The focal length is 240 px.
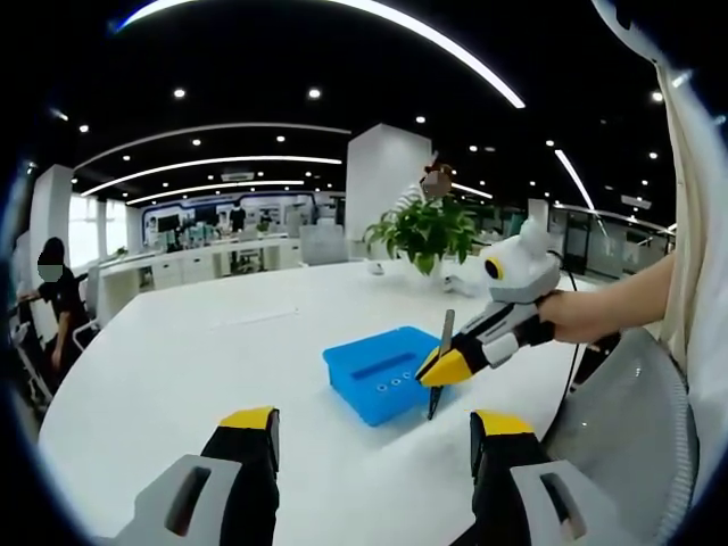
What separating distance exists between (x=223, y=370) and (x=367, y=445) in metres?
0.272

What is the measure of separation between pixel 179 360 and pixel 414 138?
3838 mm

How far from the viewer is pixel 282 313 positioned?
588 mm

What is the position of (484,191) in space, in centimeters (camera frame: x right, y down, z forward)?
(238.0, -234.0, 463.1)

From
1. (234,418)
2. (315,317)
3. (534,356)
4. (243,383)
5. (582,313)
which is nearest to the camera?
(234,418)

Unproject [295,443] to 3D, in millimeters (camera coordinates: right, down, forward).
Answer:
(-92, 164, 221)

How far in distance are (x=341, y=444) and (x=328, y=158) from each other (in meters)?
5.316

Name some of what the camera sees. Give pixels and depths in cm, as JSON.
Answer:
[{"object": "container", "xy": [375, 366], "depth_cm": 37.0}]

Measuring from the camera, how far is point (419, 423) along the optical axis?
262 mm

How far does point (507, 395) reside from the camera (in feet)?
0.978

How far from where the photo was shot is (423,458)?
0.209 metres

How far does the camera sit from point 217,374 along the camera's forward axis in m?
0.317

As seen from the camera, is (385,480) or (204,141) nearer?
(385,480)

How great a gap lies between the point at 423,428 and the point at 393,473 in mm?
76

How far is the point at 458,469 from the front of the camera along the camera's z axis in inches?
7.50

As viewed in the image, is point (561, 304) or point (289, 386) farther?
point (289, 386)

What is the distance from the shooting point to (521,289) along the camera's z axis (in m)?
0.201

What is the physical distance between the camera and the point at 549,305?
19.2 cm
